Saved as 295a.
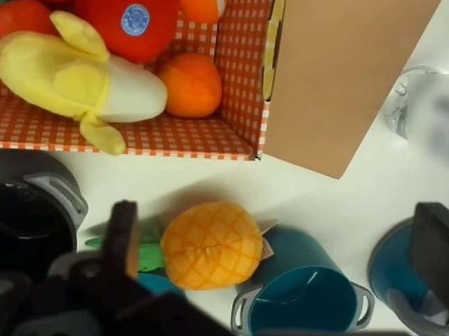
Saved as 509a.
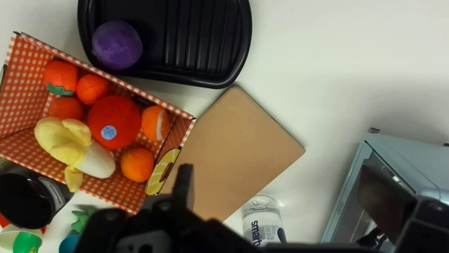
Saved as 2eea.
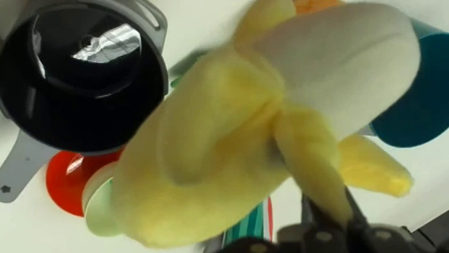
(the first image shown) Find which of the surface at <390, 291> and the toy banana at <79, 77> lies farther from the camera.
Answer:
The surface at <390, 291>
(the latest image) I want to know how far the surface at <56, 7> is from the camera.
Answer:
30.0 cm
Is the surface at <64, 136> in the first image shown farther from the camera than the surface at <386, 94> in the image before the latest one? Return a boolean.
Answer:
False
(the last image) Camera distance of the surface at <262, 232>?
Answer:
47.1 cm
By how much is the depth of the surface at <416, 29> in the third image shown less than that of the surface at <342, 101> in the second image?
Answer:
9.4 cm
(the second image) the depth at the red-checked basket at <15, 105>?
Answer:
45.1 cm
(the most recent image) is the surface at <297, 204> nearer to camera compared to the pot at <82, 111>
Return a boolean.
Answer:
False
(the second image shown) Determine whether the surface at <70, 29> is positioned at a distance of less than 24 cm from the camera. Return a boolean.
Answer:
False
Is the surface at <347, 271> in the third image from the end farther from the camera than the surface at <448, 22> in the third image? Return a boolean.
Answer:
True
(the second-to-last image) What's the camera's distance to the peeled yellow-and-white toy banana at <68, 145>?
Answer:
42.1 cm
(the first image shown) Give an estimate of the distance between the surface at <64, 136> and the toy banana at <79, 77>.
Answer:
5.6 cm
